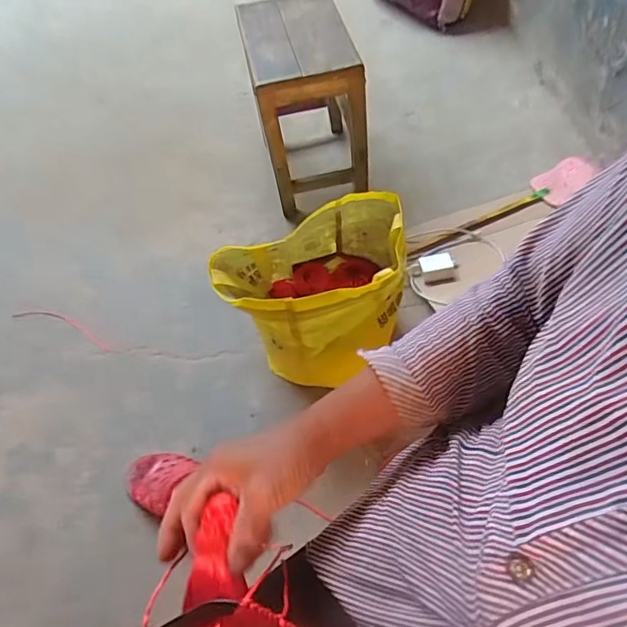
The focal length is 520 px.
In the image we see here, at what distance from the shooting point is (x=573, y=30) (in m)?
1.03

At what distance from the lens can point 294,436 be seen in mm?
394

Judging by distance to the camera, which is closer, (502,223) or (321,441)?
(321,441)

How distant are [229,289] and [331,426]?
38.7 centimetres

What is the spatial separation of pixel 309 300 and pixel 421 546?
0.38 m

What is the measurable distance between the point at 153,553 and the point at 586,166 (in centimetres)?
105.5

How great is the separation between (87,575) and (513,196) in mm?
1002

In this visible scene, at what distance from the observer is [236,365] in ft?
3.03

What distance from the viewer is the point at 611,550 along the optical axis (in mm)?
223

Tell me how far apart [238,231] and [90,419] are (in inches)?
18.03

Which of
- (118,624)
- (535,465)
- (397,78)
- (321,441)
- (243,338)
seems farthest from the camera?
(397,78)

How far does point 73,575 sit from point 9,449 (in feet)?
0.76

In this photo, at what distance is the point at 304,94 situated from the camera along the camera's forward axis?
0.88m

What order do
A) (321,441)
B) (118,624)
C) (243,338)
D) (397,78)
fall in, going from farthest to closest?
1. (397,78)
2. (243,338)
3. (118,624)
4. (321,441)

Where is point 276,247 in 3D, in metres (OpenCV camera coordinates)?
(-0.053, -0.096, 0.783)

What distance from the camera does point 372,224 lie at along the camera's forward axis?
0.83 m

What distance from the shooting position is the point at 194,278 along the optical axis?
3.396ft

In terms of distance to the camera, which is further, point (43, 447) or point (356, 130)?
point (356, 130)

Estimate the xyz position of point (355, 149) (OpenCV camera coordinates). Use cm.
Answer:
(8.4, -31.5, 101.6)

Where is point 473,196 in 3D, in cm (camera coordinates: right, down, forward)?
(33.2, -24.0, 106.4)

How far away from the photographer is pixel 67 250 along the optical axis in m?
1.11

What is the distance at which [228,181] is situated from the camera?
3.748ft

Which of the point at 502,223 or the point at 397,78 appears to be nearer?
the point at 502,223
